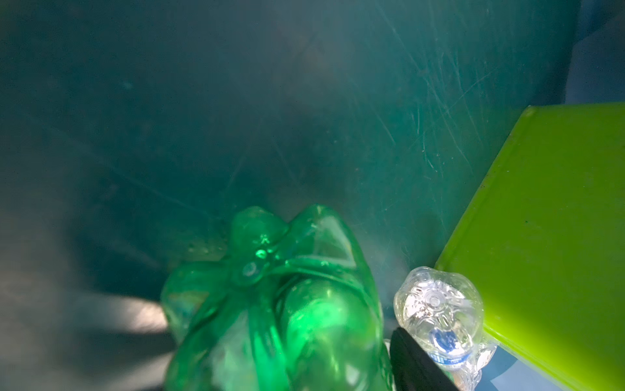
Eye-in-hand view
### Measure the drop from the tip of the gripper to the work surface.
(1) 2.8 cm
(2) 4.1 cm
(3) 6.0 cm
1

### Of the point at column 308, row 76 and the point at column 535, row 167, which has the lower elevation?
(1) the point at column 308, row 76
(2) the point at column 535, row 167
1

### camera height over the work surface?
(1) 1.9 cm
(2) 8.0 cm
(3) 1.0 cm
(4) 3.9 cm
2

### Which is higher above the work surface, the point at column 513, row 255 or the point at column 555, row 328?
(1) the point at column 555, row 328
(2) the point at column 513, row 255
1

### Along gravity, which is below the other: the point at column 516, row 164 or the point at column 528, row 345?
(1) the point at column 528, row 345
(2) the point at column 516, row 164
2

